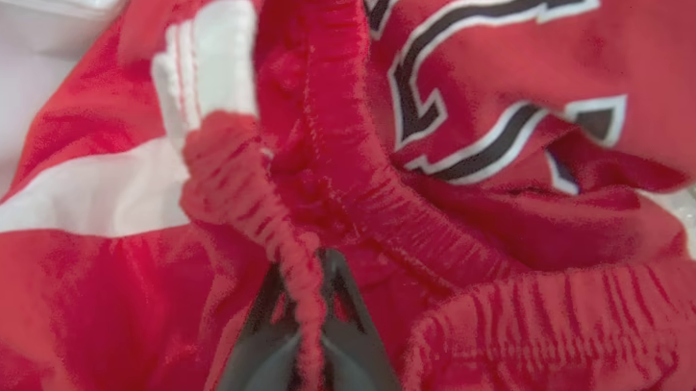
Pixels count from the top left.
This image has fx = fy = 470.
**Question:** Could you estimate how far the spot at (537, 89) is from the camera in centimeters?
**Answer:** approx. 11.6 cm

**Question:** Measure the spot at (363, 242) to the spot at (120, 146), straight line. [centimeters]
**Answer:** approx. 8.6 cm

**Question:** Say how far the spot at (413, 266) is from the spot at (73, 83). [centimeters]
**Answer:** approx. 12.2 cm

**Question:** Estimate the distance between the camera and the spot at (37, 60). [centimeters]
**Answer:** approx. 13.8 cm

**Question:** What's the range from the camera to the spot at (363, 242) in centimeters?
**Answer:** approx. 13.8 cm

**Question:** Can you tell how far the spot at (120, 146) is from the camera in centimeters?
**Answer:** approx. 14.9 cm

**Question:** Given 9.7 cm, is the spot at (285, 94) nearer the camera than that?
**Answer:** no

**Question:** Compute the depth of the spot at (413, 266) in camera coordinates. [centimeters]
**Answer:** approx. 13.7 cm

